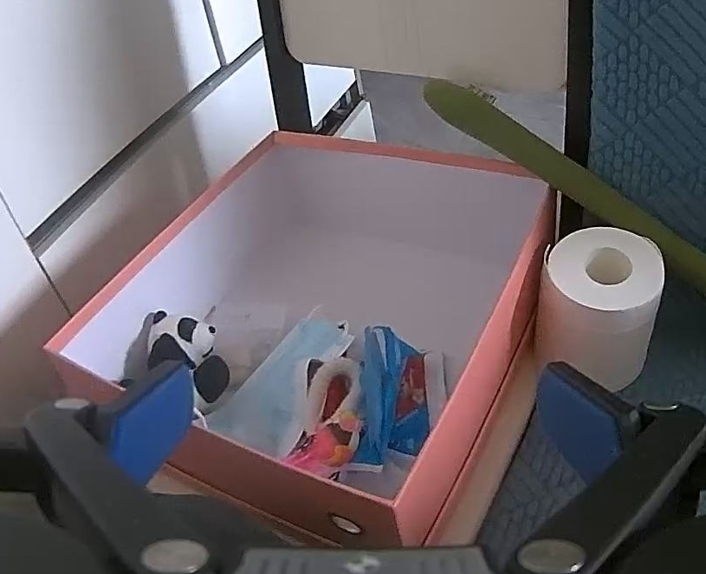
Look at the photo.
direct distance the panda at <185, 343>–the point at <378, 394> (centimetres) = 18.9
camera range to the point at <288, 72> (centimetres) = 66.3
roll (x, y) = <600, 305>
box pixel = <443, 462>
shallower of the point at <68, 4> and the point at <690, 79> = point at <690, 79>
